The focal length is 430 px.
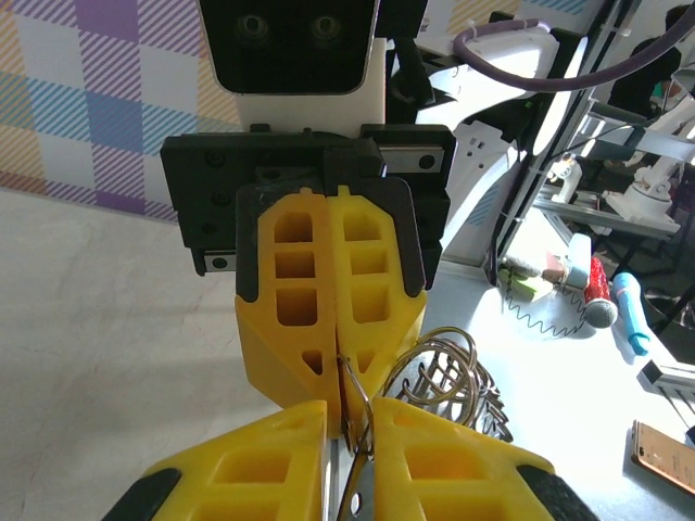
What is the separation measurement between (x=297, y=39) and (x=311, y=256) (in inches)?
2.20

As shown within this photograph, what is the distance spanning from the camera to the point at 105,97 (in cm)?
67.8

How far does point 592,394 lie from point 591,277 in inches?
11.14

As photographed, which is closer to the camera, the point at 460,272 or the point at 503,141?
the point at 503,141

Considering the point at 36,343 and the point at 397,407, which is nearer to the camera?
the point at 397,407

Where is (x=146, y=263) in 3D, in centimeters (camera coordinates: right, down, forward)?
(-28.5, 0.2, 62.1)

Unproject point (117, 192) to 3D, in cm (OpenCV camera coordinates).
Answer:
(-40.8, -12.7, 77.4)

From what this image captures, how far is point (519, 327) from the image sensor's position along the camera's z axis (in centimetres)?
68.7

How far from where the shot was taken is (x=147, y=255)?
635 mm

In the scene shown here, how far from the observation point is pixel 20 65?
654 millimetres

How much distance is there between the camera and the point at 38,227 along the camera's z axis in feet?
2.068

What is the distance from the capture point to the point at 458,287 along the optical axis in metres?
0.745

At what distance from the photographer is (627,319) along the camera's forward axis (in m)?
0.746

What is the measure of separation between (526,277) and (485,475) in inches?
31.05

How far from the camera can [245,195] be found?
0.122m

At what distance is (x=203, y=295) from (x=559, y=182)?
101.2 centimetres

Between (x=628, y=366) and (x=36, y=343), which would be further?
(x=628, y=366)
